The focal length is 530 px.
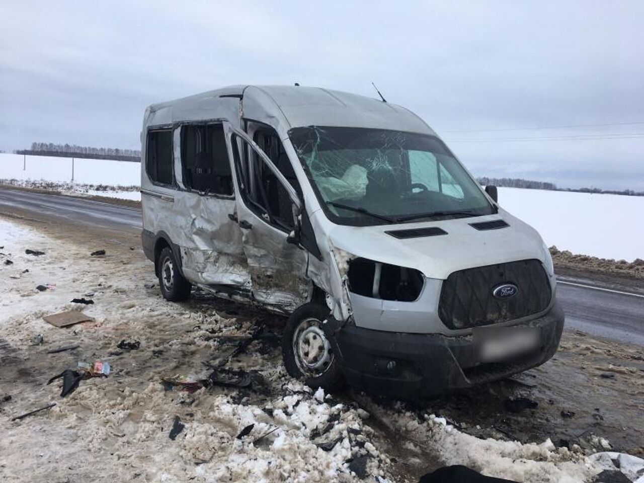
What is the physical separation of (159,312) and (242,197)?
2.31 metres

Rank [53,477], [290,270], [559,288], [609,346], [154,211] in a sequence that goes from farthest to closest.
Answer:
[559,288] > [154,211] > [609,346] > [290,270] > [53,477]

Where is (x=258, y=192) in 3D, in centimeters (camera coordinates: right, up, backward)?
(-63, 49, -522)

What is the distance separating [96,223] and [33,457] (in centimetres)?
1386

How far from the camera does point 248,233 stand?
5.22m

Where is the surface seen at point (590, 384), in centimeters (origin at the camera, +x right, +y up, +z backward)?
(251, -134, -494)

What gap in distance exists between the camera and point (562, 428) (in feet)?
13.4

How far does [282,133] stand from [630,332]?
5387 mm

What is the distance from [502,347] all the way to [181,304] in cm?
462

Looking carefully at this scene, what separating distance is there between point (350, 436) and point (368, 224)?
1.58 metres

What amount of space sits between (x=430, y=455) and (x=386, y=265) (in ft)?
4.43

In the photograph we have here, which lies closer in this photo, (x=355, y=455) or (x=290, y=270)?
(x=355, y=455)

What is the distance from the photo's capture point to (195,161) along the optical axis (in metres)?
6.29

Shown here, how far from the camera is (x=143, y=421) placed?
12.9 feet

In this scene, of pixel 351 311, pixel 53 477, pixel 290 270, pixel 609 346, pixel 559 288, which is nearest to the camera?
pixel 53 477

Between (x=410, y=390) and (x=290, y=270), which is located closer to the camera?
(x=410, y=390)

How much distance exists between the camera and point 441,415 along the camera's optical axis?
4207mm

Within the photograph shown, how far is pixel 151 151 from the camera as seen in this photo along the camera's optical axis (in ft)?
24.9

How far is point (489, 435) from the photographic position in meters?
3.92

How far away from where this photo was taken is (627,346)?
6277 mm

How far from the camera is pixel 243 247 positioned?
5.37 m

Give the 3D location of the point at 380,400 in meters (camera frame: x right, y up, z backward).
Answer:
(0.49, -1.33, -4.41)

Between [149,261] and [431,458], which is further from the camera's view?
[149,261]
